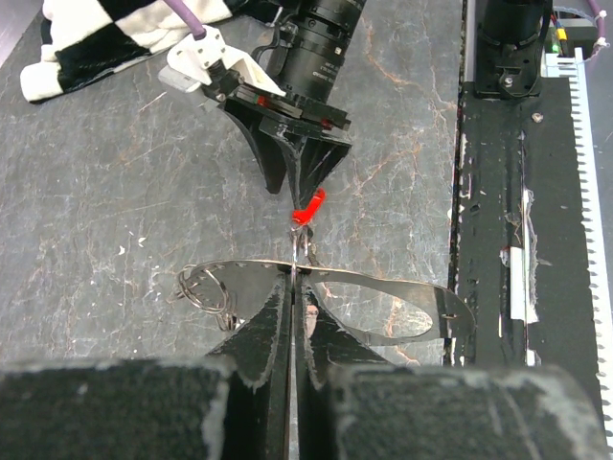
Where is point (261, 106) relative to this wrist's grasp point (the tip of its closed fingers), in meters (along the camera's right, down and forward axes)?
(-0.028, -0.108, 0.150)

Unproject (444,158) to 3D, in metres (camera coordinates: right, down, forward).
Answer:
(0.149, -0.077, 0.449)

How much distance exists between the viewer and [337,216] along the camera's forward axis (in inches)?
17.24

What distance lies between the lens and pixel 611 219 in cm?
38.8

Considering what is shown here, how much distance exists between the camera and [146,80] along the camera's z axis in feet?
1.91

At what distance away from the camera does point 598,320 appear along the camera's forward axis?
352 millimetres

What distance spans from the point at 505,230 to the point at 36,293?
1.642ft

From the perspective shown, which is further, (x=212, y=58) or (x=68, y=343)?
(x=68, y=343)

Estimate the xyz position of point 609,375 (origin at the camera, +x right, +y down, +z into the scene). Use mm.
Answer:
(243, 116, 333)

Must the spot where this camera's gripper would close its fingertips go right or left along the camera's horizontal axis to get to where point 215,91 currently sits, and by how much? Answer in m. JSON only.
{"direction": "left", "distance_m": 0.053}

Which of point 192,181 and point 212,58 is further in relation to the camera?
point 192,181

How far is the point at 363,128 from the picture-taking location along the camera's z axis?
483 millimetres

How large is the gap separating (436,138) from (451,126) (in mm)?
24

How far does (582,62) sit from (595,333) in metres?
0.31

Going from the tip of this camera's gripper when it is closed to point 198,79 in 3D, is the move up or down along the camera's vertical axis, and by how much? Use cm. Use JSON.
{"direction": "up", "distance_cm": 11.5}

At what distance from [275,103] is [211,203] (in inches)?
7.83

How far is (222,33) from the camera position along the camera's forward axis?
0.60 m

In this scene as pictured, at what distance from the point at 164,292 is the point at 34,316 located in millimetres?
150

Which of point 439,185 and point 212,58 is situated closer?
point 212,58

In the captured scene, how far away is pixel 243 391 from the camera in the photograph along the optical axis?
0.04m

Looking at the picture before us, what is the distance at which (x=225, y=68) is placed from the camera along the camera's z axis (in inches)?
10.24

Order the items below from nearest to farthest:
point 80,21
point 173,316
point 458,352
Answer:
point 458,352 → point 173,316 → point 80,21

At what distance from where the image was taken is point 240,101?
0.995 ft

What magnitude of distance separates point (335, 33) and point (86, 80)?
44.5cm

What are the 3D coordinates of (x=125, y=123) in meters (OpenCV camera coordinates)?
(-0.243, -0.144, 0.550)

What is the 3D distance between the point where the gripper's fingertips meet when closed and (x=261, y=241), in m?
0.29

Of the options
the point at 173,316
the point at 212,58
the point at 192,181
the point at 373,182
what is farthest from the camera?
the point at 192,181
